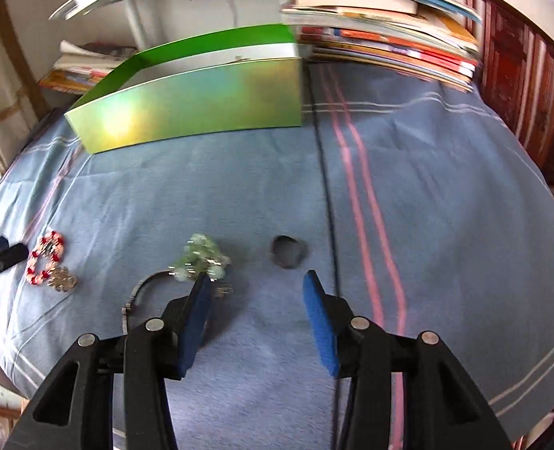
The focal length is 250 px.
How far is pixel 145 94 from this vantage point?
0.187 m

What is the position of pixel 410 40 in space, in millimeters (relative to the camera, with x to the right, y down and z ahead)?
(199, -258, 237)

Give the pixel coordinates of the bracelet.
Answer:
(45, 259)

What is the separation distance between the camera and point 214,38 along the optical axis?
29.5 cm

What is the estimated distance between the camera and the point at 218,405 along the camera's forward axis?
0.331 ft

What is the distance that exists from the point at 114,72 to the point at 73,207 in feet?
0.751

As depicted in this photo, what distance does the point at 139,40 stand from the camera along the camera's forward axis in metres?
0.384

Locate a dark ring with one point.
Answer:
(288,251)

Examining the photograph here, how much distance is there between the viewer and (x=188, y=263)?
0.140m

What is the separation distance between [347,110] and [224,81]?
135 millimetres

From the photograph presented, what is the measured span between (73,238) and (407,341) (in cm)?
25.8

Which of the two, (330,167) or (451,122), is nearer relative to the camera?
(330,167)

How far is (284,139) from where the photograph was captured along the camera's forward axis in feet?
0.713

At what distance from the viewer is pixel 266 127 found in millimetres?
229

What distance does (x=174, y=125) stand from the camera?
22.2 cm

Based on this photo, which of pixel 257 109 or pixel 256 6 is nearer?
pixel 257 109

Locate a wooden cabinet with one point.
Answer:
[533, 88]

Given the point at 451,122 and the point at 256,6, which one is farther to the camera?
the point at 256,6

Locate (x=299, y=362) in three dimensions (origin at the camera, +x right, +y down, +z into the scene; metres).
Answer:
(0.013, 0.072, 0.114)

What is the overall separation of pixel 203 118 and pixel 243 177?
0.272 ft
